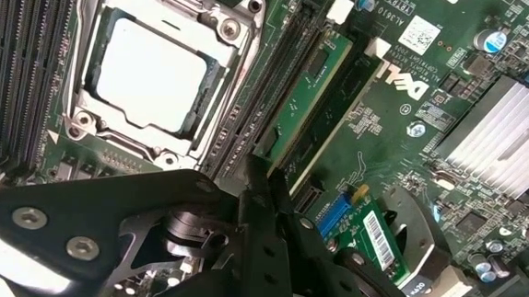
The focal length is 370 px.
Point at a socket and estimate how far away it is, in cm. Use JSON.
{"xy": [156, 69], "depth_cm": 16.2}
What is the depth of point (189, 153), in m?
0.185
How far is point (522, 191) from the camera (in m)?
0.170
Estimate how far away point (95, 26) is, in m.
0.157
